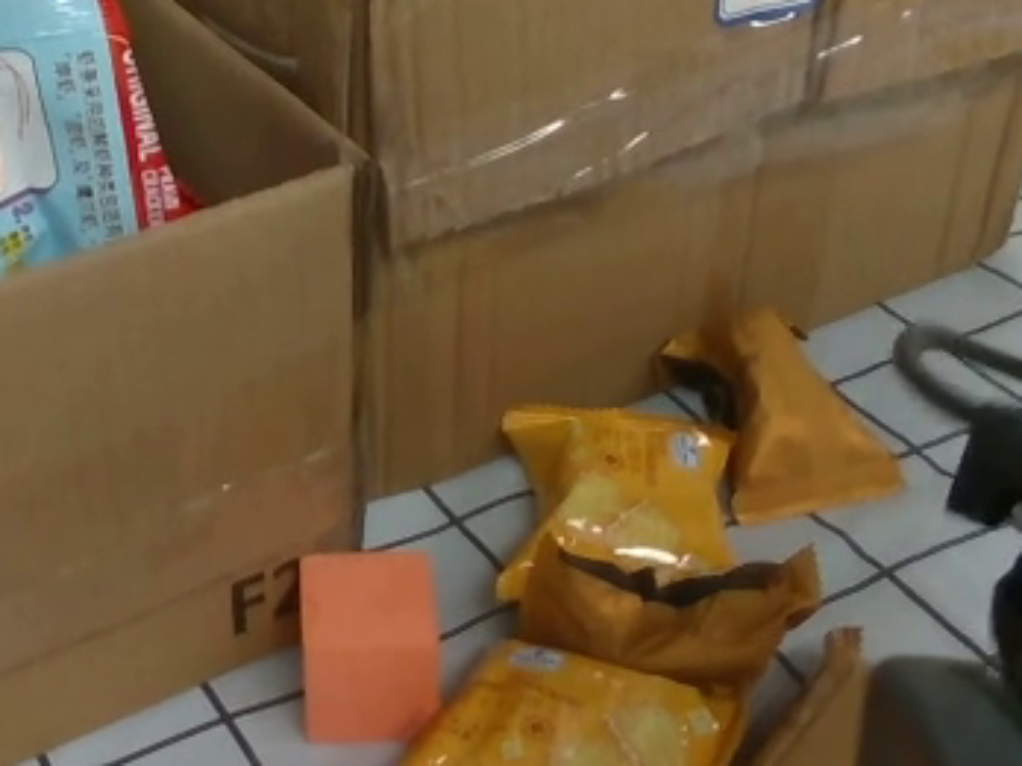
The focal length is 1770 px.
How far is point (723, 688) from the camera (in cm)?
46.4
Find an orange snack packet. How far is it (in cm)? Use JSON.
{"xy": [806, 459], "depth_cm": 54.4}
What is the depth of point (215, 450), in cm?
44.9
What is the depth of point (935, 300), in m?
0.639
